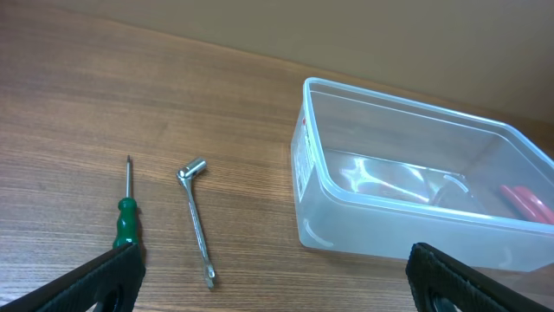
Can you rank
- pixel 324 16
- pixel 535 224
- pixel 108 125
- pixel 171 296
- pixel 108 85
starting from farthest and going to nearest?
pixel 324 16 > pixel 108 85 > pixel 108 125 > pixel 535 224 > pixel 171 296

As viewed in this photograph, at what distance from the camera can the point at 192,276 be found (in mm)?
233

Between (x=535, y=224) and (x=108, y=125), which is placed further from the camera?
(x=108, y=125)

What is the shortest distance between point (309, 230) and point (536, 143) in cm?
66.7

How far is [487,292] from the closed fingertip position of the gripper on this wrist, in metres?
0.058

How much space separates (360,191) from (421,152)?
0.421 ft

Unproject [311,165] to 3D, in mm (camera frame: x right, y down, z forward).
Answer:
(30, 8, 249)

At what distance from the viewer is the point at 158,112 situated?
14.80 inches

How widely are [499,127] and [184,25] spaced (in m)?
0.563

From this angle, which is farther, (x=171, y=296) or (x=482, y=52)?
(x=482, y=52)

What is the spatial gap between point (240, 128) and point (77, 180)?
0.653 ft

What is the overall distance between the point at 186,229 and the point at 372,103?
26.2cm

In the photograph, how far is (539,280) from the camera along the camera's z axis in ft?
1.086

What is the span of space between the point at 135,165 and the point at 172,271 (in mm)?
129

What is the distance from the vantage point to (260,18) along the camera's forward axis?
1.797 ft

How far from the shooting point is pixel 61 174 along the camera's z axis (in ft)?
0.889

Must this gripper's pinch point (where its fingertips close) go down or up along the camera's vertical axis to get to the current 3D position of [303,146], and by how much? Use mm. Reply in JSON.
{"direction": "up", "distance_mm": 44}

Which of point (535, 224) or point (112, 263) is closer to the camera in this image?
point (112, 263)

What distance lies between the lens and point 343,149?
1.332 feet

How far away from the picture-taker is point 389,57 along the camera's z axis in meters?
0.610

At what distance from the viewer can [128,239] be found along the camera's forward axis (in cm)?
22.4

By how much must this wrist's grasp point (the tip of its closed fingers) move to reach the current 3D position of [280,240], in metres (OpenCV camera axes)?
(0.003, 0.049, 0.184)

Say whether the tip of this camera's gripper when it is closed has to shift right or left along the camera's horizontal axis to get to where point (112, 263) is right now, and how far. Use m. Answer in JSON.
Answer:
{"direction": "left", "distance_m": 0.046}

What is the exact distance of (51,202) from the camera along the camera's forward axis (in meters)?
0.248

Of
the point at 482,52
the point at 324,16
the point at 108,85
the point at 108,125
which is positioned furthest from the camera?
the point at 482,52

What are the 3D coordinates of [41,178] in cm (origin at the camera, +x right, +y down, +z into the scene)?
(-22.3, 2.0, 26.2)

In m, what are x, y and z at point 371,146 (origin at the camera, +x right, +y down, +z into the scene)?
(0.135, -0.015, 0.404)
